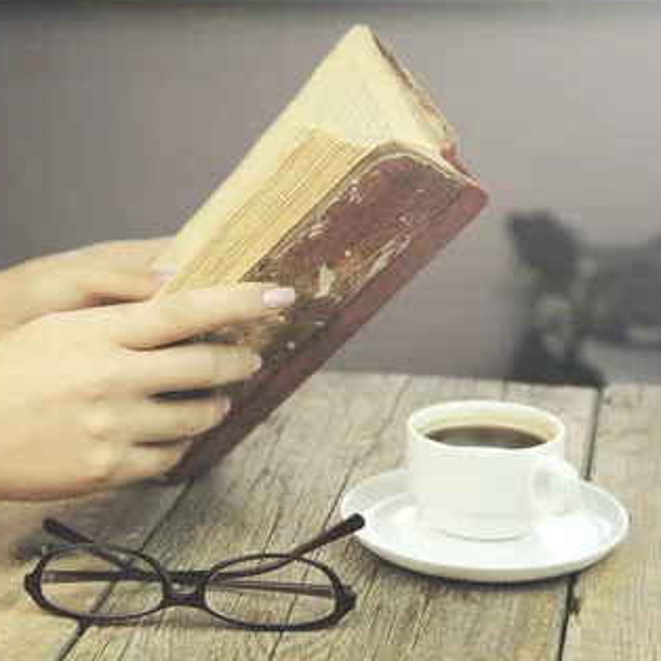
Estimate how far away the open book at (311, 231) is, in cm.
87.9
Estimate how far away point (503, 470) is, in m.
0.890
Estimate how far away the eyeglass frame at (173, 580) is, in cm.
86.2
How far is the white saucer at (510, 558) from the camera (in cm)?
90.5
